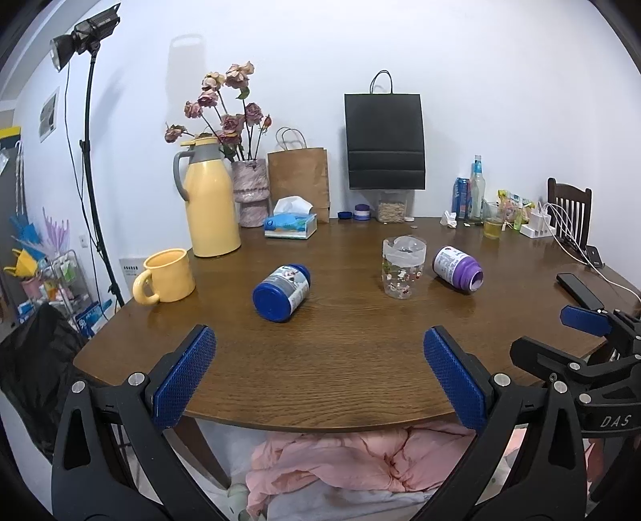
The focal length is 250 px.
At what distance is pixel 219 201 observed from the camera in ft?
1.92

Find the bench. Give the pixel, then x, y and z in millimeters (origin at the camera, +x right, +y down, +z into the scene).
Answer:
(361, 361), at (51, 129, 278)

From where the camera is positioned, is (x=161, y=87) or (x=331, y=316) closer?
(x=331, y=316)

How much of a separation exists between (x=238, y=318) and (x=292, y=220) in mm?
389

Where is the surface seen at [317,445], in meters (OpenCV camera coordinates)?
(-0.002, 0.271, 0.275)

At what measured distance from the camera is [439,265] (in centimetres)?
42.8

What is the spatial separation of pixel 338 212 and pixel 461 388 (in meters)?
0.89

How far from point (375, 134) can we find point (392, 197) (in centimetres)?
22.3

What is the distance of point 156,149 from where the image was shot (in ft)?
2.79

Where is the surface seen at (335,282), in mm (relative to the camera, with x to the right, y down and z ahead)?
(31, 51, 464)

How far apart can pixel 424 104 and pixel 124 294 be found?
1832 millimetres

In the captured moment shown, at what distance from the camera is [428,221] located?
0.84 metres

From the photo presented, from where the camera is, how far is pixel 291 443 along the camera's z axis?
0.34 metres

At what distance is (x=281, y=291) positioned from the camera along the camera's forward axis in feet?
1.10

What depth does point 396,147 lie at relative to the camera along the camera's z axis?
2.315 feet

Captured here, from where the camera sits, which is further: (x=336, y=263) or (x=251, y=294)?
(x=336, y=263)

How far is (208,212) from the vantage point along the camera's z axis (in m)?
0.57
